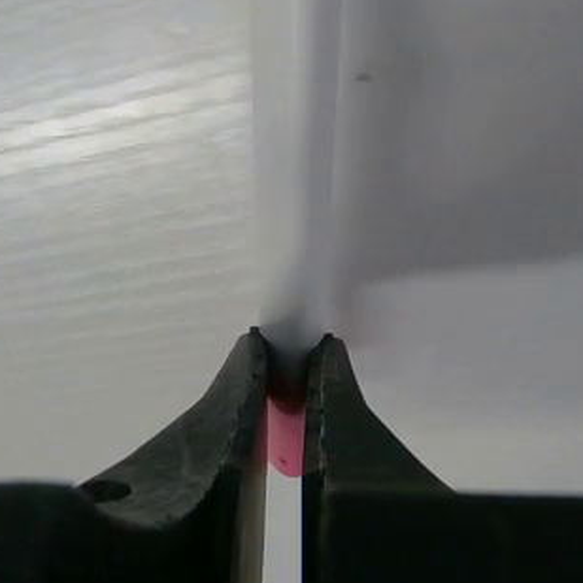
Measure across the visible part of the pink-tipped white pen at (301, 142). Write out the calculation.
Physical size ≈ 1.2 cm
Endpoints: (255, 142), (333, 142)
Size in pixels = 333 - 255 = 78 px
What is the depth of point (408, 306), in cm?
16.0
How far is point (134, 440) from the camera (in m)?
0.187
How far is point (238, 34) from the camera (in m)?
0.129
